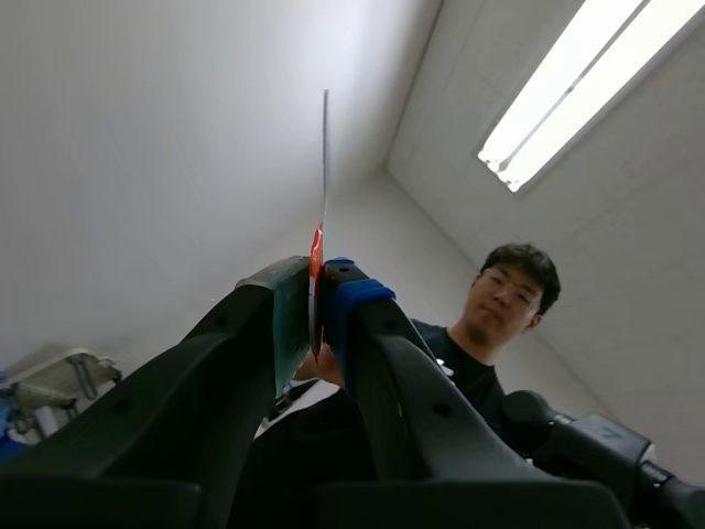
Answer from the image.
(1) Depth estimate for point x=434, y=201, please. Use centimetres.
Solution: I'd say 251.6 cm.
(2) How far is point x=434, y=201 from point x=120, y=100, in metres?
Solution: Looks like 1.797 m.
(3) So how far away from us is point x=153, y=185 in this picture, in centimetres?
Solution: It's roughly 138.7 cm from the lens.
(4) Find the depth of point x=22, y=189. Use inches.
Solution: Roughly 41.7 in.
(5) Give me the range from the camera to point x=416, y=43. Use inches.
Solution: I'd say 67.9 in.
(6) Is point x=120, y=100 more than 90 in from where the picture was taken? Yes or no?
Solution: no
